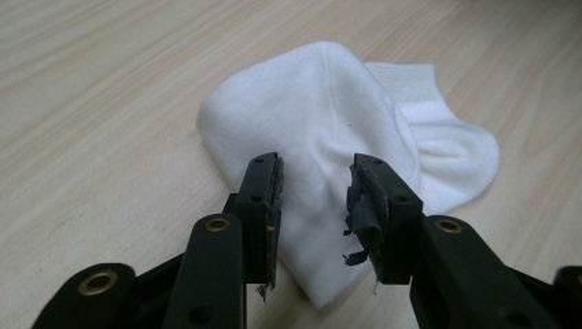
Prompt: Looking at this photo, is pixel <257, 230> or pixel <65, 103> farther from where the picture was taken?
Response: pixel <65, 103>

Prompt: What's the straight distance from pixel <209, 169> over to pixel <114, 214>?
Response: approximately 3.8 centimetres

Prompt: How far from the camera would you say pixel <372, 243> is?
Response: approximately 7.7 centimetres

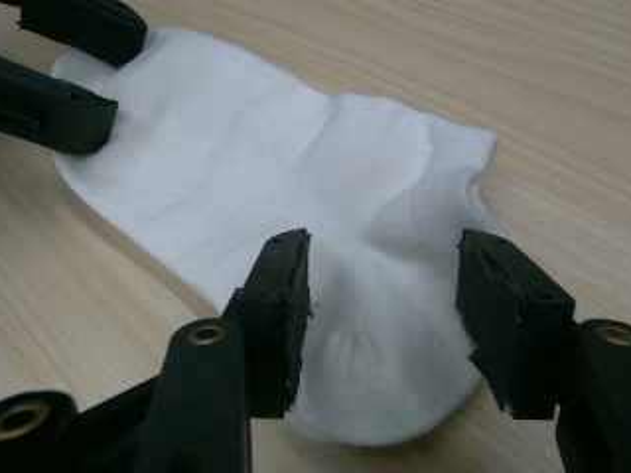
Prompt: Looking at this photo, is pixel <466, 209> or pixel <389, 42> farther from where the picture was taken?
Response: pixel <389, 42>

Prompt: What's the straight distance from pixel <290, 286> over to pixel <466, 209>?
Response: approximately 4.6 centimetres

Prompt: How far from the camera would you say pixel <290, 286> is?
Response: approximately 7.3 centimetres

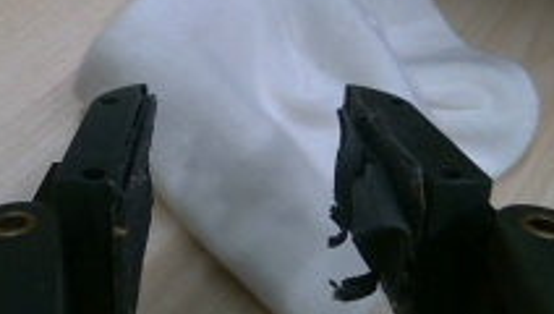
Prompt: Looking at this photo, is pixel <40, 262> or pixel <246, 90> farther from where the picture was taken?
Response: pixel <246, 90>

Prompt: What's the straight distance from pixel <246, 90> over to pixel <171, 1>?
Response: approximately 2.3 centimetres

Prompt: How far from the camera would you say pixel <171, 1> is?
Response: approximately 10.5 centimetres

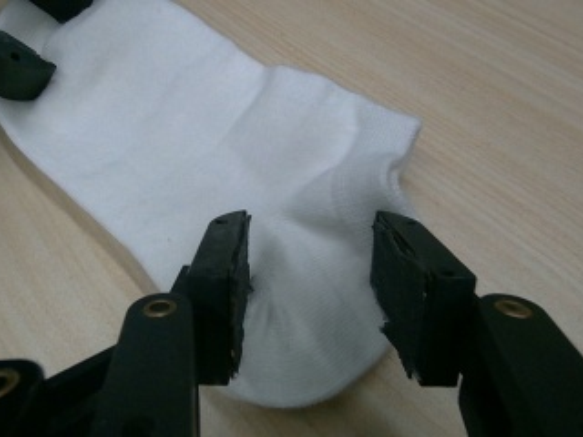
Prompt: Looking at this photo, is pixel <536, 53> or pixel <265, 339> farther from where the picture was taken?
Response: pixel <536, 53>

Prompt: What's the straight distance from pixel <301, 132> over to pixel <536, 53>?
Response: approximately 10.4 centimetres

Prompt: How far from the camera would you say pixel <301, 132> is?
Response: approximately 11.8 centimetres

